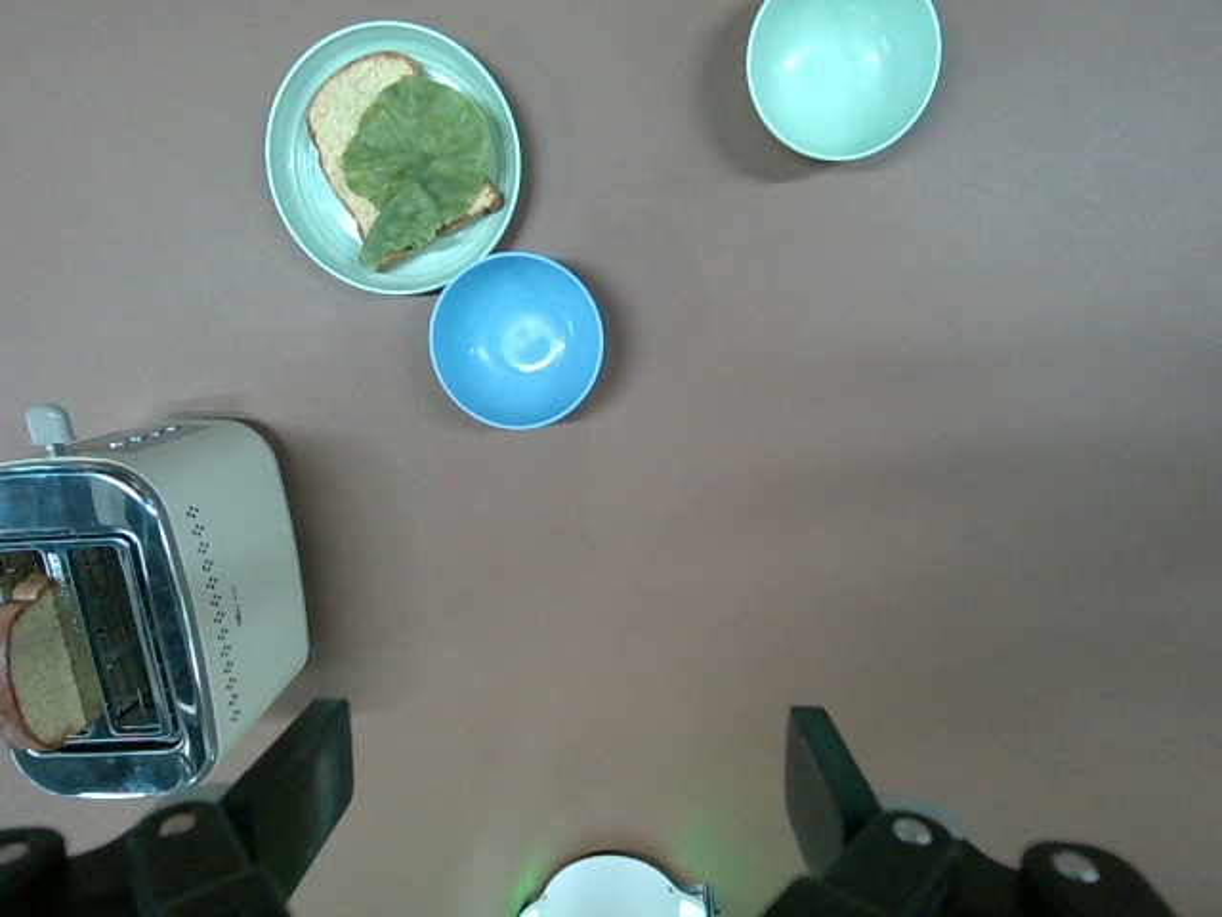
[request] Is the green bowl at column 842, row 71 to the left or right of the blue bowl at column 516, row 329 in the image?
[reply] right
[request] Would the blue bowl at column 516, row 329 be too wide to fit between fingers spread 20 centimetres apart? Yes or no?
[reply] no
[request] To get the green bowl at column 842, row 71 to the blue bowl at column 516, row 329, which way does it have to go in the frame: down or up?
[reply] down
